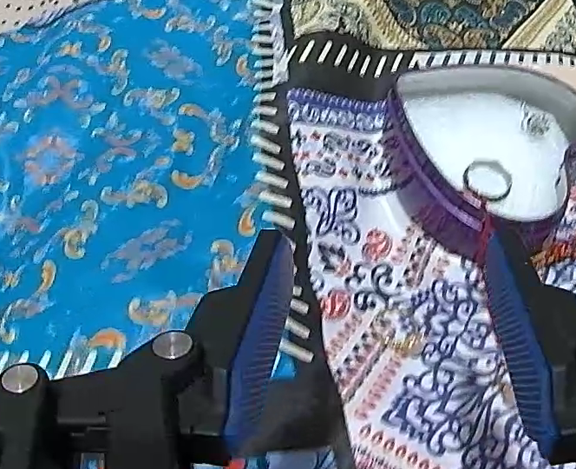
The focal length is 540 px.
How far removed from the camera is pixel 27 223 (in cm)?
24.0

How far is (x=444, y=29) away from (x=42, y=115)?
25.0cm

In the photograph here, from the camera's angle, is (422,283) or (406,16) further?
(406,16)

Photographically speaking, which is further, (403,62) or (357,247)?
(403,62)

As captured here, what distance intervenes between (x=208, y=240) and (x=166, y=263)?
2.3 cm

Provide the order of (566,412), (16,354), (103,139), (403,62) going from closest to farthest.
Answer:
(566,412) → (16,354) → (103,139) → (403,62)

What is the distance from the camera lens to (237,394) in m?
0.080

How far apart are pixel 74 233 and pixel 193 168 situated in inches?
2.62

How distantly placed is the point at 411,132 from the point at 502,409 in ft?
0.391

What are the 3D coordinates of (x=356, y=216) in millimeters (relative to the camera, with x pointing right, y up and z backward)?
(32, 8, -246)

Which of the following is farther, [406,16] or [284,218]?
[406,16]

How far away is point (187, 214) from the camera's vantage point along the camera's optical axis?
23.6 centimetres

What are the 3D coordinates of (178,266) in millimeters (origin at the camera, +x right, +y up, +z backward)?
(-45, -14, -215)

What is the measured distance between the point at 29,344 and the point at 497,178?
0.672ft

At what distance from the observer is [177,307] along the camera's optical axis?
201 mm

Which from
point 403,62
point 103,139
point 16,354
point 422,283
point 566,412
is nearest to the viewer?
point 566,412

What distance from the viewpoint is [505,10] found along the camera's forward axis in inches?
12.78

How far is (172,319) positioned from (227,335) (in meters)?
0.115

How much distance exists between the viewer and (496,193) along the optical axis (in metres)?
0.210

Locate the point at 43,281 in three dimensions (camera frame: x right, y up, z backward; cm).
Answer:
(-10.1, -2.4, -20.6)

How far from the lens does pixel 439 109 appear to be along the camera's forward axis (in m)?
0.238

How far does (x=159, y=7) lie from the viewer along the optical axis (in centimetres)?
31.5

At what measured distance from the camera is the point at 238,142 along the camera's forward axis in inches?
10.03
